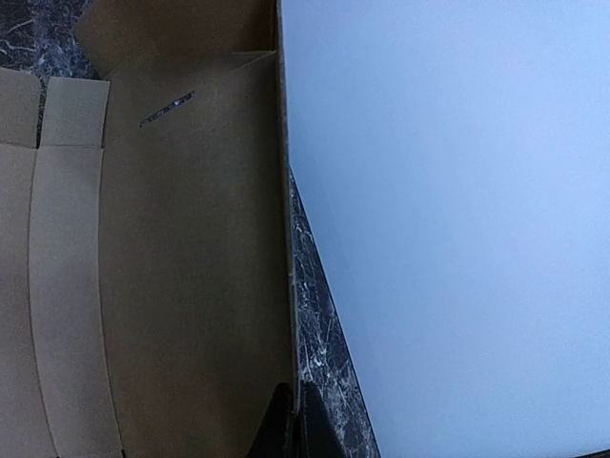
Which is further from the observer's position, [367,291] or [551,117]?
[367,291]

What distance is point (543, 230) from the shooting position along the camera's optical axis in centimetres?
41.4

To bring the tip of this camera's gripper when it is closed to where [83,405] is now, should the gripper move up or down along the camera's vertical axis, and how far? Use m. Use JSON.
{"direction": "down", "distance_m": 0.087}

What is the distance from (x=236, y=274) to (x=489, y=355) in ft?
1.787

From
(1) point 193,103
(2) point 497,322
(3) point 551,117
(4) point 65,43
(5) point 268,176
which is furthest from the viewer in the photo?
(2) point 497,322

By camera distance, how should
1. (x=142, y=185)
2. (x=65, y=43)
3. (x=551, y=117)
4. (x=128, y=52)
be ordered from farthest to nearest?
(x=551, y=117), (x=65, y=43), (x=128, y=52), (x=142, y=185)

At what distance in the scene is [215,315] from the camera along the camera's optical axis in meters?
0.145

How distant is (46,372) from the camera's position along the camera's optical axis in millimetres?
181

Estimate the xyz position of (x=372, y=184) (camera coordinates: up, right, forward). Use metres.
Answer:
(0.077, 0.129, 0.544)

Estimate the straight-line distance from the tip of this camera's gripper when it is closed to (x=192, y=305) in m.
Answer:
0.083

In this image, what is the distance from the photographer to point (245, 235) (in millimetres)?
140

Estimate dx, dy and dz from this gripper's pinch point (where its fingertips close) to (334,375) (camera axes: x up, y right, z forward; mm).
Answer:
(-200, 65, 432)

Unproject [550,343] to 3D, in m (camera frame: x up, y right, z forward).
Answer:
(-0.198, 0.442, 0.424)

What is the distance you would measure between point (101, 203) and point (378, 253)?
45.1cm

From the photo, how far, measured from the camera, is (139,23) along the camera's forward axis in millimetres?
186

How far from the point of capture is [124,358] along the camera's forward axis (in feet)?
0.640

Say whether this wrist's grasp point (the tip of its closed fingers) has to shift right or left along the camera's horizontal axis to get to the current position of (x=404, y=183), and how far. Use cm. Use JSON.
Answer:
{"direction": "right", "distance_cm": 17.9}

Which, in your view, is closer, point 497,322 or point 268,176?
point 268,176

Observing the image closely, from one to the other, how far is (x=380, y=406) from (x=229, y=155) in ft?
2.109

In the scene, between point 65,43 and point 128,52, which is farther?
point 65,43

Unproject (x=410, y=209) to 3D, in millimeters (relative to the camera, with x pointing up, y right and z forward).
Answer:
(34, 189, 519)

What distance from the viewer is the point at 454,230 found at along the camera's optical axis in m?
0.489

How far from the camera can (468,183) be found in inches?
18.34

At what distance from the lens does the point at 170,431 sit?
0.540ft

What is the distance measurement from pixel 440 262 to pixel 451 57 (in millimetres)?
341

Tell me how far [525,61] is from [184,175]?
0.527m

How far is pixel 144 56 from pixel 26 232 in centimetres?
16.0
